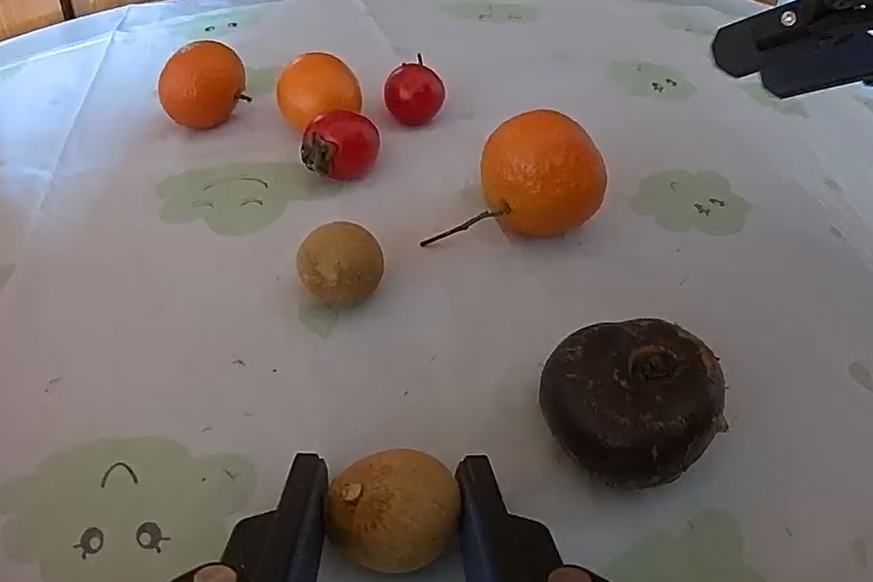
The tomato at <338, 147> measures 27 millimeters across.
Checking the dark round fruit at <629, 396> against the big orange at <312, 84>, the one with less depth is the dark round fruit.
